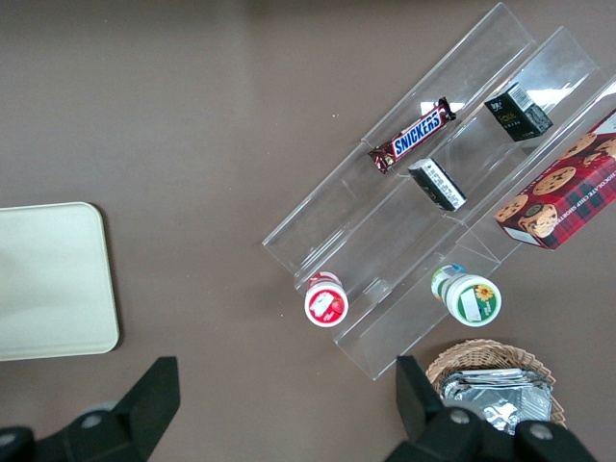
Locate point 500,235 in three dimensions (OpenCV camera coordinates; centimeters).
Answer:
(26.3, 1.0, 54.0)

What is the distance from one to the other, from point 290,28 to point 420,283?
442 mm

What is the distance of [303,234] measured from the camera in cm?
62.5

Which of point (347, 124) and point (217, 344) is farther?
point (217, 344)

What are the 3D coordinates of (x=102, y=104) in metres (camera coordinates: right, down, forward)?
(-0.335, -0.197, 0.610)

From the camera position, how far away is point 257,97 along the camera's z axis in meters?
0.60

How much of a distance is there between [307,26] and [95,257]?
0.50 m

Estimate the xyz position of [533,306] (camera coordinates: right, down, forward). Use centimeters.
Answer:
(36.2, 12.9, 63.3)

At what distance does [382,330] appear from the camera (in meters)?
0.60

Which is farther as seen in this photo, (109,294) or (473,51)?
(109,294)

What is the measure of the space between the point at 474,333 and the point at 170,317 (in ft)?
1.68

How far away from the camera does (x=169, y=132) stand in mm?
611

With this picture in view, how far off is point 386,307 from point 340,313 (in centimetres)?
20.3

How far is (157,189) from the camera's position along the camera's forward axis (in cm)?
62.4

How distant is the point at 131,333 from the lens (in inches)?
25.71

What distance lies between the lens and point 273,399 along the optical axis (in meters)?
0.66

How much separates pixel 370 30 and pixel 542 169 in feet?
1.07

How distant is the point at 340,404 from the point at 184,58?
62.2 centimetres

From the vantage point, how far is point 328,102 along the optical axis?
602 mm

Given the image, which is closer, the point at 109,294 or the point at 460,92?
the point at 460,92

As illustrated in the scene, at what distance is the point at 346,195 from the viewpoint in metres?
0.62
